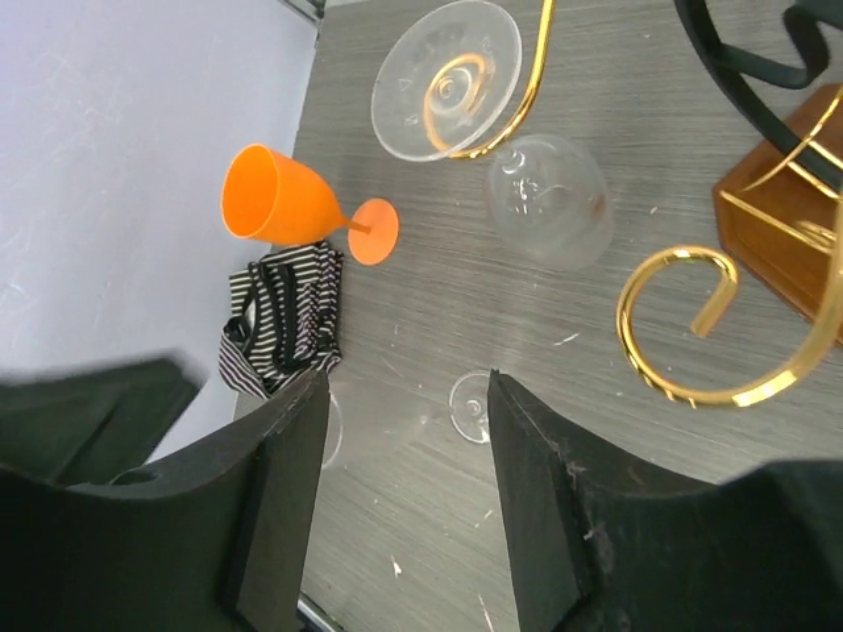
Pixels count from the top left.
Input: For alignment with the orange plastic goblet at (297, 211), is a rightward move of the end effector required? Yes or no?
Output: no
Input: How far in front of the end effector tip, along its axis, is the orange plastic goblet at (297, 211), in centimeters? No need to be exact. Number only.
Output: 28
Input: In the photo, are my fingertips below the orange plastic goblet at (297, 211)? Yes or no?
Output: yes
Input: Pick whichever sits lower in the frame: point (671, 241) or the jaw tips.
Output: the jaw tips
